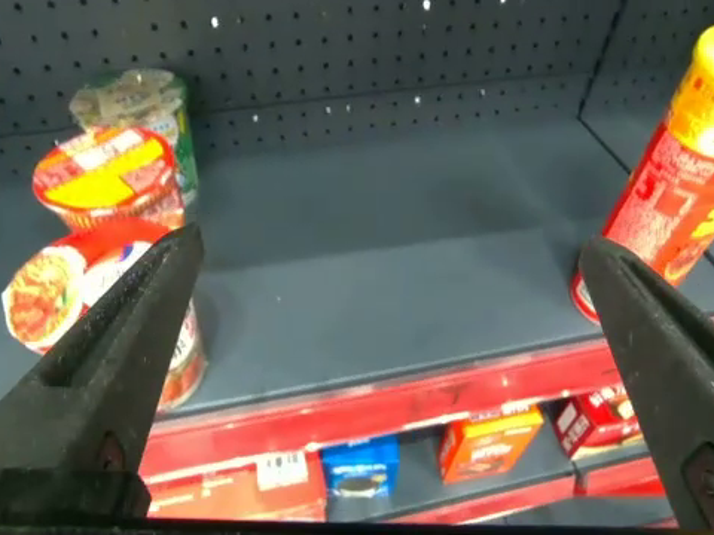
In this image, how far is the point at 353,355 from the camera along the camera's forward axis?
0.36 meters

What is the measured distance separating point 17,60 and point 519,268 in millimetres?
472

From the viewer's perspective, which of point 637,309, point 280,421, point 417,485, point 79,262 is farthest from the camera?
point 417,485

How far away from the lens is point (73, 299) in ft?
0.80

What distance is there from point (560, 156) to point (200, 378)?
0.44 m

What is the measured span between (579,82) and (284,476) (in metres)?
0.57

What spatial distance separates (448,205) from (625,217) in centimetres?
17.7

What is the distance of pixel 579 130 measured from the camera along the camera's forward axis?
578 millimetres

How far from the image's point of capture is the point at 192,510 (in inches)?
21.49

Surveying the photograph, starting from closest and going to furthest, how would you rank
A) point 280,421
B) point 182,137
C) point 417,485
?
point 280,421 → point 182,137 → point 417,485

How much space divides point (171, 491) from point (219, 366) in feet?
0.99

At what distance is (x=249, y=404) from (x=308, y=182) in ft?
0.82

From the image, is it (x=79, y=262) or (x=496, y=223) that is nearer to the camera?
(x=79, y=262)

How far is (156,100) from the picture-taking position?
408 mm

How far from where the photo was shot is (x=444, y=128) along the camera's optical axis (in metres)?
0.56

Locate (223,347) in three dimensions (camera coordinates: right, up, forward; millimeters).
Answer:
(-99, -60, 366)

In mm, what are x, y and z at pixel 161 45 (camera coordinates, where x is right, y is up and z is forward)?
(-174, 199, 434)

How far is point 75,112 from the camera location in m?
0.39

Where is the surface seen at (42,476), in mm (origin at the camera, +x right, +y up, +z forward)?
(-41, -27, 63)

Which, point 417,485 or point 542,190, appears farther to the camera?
point 417,485

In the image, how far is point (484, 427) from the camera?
1.946 feet

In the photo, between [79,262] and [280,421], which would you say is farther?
[280,421]

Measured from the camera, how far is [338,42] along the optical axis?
46.8 cm
